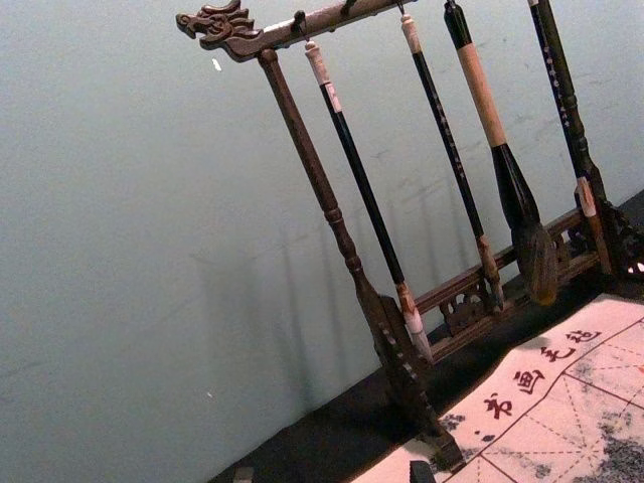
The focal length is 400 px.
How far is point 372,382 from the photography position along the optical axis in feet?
1.135

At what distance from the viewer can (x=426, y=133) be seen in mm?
422

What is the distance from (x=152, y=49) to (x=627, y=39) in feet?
1.812

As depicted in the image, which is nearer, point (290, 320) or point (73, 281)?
point (73, 281)

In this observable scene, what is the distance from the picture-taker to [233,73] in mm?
358

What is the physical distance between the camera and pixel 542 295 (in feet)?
0.954

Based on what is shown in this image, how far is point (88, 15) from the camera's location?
1.044 feet

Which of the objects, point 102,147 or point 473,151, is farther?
point 473,151

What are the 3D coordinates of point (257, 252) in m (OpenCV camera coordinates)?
(-0.064, 0.016, 0.383)

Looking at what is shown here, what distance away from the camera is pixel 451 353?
0.294 meters

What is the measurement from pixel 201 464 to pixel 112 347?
146 millimetres

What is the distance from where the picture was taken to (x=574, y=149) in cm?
30.3

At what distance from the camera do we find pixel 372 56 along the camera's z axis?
394 mm

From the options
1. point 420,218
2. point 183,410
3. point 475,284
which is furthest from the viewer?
point 420,218

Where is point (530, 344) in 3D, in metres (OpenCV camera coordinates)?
(0.160, 0.085, 0.305)

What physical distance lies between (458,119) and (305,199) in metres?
0.194

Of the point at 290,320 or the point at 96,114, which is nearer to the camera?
the point at 96,114

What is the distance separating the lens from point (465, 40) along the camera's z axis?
27.2 centimetres

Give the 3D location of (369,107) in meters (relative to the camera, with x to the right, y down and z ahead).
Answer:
(0.047, -0.129, 0.399)

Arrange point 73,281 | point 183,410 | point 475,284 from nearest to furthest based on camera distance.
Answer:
point 475,284, point 73,281, point 183,410

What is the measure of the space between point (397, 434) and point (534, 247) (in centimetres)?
16.8

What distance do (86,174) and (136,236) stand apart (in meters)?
0.065
